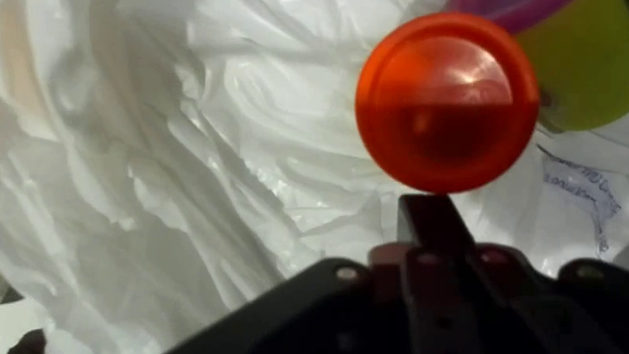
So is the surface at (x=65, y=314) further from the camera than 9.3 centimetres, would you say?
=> yes
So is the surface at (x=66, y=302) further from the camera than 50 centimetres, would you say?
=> no
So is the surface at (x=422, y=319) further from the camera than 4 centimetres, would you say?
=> yes
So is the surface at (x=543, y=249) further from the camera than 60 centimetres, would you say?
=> no
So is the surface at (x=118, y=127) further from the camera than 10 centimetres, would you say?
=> yes
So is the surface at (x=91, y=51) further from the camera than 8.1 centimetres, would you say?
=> yes
